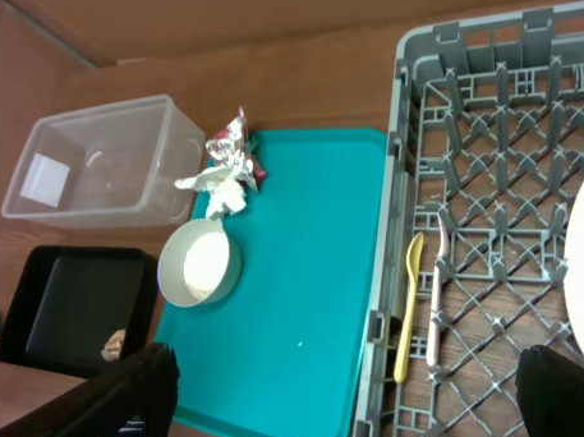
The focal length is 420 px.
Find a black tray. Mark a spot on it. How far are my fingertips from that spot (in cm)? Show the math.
Where the fingertips would meet: pixel (345, 365), depth ≈ 9.5 cm
Black tray: pixel (84, 298), depth ≈ 66.8 cm
Forward = object depth - fingertip depth = 66.8 - 9.5 = 57.3 cm
Right of the fingertips ≈ -42.5 cm
Down from the fingertips ≈ 10.3 cm
Total distance = √(forward² + right² + down²) = √(57.3² + (-42.5)² + 10.3²) = 72.1 cm
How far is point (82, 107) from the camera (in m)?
0.87
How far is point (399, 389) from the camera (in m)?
0.43
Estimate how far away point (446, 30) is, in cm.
46.9
